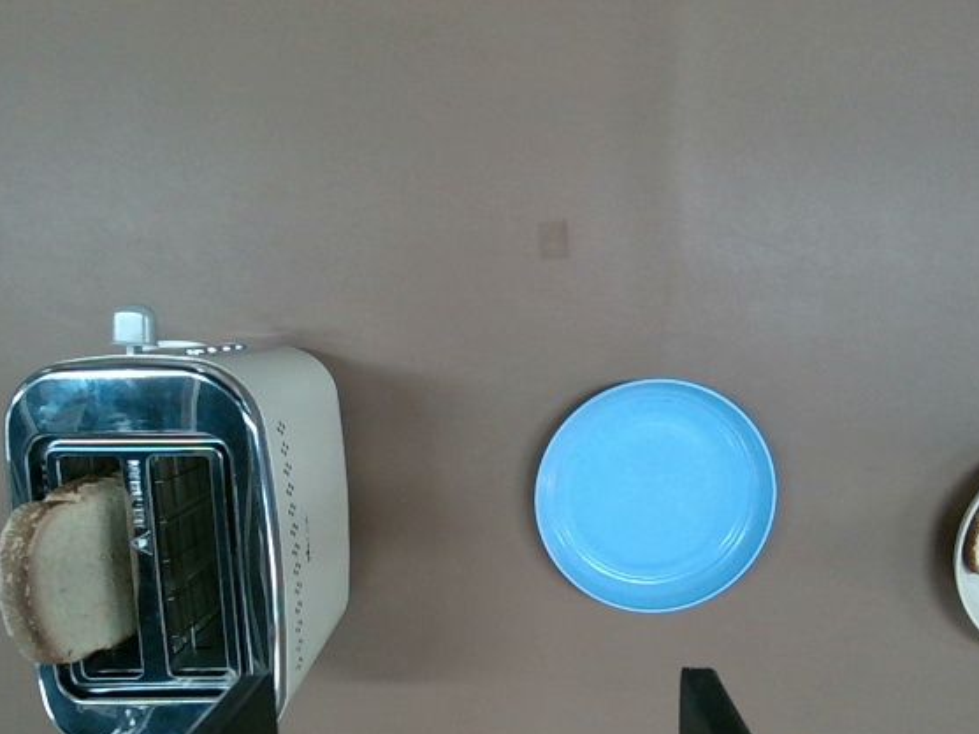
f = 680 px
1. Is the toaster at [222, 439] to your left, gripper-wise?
yes
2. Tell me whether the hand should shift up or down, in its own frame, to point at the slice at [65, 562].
down
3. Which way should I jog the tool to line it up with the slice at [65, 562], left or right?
left
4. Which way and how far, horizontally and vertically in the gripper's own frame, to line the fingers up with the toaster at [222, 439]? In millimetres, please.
left by 164 mm; up by 34 mm
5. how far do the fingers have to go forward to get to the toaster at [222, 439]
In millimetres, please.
228 mm
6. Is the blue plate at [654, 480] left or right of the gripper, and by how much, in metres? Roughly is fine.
right by 0.12 m
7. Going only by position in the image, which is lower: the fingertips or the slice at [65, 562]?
the fingertips
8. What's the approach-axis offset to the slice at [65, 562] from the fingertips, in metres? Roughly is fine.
0.21 m
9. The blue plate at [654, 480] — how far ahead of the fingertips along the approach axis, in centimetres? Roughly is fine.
41 cm
